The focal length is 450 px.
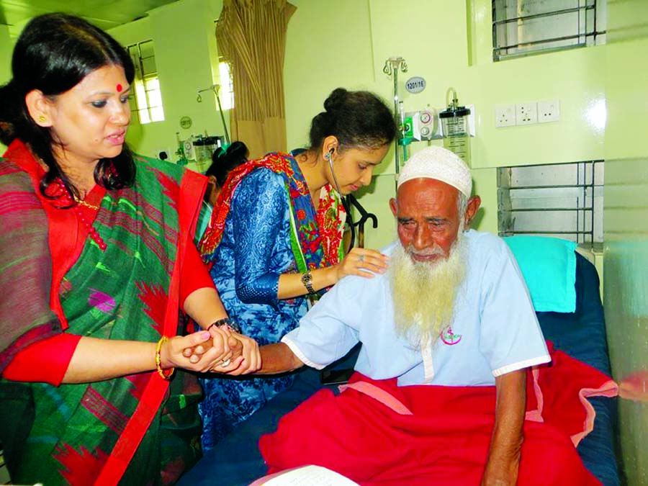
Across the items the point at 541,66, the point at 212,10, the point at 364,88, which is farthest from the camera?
the point at 212,10

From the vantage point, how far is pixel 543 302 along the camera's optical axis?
7.16ft

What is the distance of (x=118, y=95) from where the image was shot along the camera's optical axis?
3.50ft

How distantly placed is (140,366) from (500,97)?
7.90ft

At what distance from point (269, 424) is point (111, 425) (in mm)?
529

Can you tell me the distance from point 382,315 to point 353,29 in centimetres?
236

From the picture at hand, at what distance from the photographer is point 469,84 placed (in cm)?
268

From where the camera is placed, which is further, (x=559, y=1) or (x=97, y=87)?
(x=559, y=1)

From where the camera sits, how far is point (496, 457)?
1053 millimetres

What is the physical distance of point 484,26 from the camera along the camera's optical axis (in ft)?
8.64

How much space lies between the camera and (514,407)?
1.12 meters

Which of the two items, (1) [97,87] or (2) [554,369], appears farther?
(2) [554,369]

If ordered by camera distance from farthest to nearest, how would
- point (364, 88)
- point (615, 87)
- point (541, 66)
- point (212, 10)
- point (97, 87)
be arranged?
point (212, 10)
point (364, 88)
point (541, 66)
point (615, 87)
point (97, 87)

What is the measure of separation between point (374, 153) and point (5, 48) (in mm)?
4553

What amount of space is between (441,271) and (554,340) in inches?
39.4

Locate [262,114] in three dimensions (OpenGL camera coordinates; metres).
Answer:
(-0.46, 0.96, -3.39)

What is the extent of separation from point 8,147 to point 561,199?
8.76 feet

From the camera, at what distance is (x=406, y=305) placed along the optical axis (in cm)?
132

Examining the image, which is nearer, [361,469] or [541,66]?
[361,469]

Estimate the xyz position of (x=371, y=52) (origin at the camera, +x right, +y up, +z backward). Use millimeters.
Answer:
(315, 1251, -2982)

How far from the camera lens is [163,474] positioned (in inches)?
50.3

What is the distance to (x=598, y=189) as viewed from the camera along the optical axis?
2545mm

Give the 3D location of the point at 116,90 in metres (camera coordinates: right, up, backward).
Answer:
(-0.49, 0.36, -1.06)
